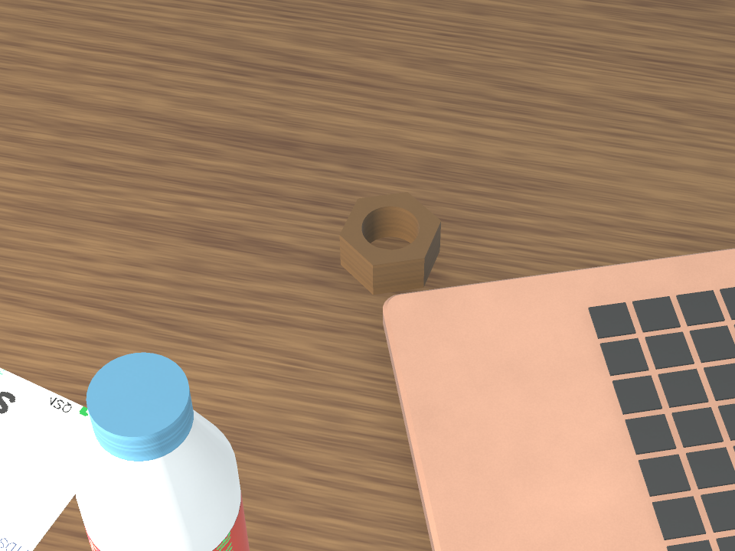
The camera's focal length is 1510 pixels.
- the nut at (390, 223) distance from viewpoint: 66.5 centimeters
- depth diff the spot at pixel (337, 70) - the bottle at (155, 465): 29.6 centimeters
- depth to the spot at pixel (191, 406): 44.4 centimeters
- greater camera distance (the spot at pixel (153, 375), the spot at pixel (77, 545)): The spot at pixel (77, 545)
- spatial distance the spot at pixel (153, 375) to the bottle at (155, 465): 2.7 centimeters
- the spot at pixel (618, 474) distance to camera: 58.0 centimeters
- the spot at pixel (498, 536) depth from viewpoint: 56.3 centimeters
